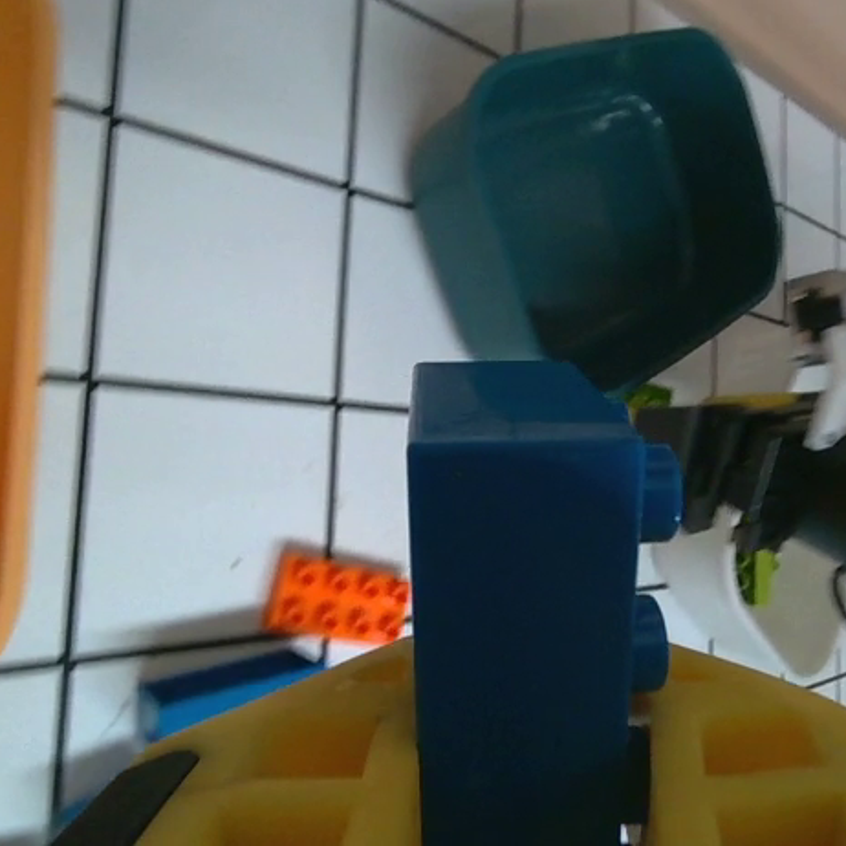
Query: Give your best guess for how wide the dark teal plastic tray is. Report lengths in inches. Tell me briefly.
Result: Around 6 inches across.
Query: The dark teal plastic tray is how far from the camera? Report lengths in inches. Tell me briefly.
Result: 17 inches, roughly.
